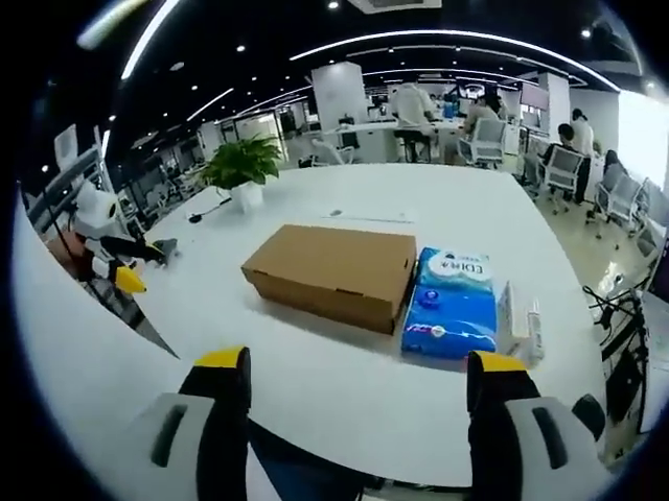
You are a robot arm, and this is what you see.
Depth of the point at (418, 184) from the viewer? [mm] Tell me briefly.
Looks like 813 millimetres.
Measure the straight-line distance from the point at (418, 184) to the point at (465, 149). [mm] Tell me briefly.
I get 1964 millimetres.
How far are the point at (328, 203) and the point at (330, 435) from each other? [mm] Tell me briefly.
About 712 millimetres.
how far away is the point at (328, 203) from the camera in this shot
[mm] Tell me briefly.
The point at (328, 203) sits about 786 millimetres away.
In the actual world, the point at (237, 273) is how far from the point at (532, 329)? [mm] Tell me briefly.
Estimated: 642 millimetres.
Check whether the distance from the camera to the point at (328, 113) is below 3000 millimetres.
No.
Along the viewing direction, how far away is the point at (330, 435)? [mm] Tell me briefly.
Approximately 220 millimetres.
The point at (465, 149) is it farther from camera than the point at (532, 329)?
Yes.
